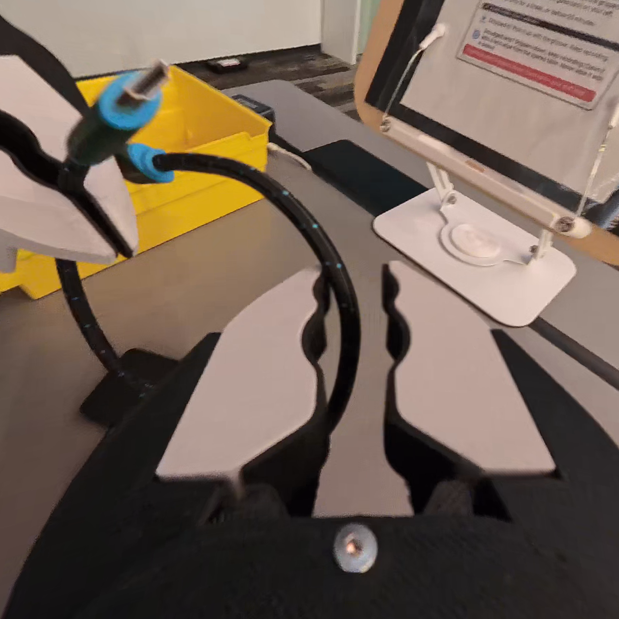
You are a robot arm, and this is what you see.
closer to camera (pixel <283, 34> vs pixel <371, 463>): Pixel <371, 463>.
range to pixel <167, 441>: 2.9 inches.
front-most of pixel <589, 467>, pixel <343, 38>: Pixel <589, 467>.
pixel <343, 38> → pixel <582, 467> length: 146.1 inches.
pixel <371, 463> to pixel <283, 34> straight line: 141.2 inches.
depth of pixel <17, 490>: 11.4 inches.
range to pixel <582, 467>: 2.3 inches.
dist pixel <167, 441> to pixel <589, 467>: 2.9 inches.
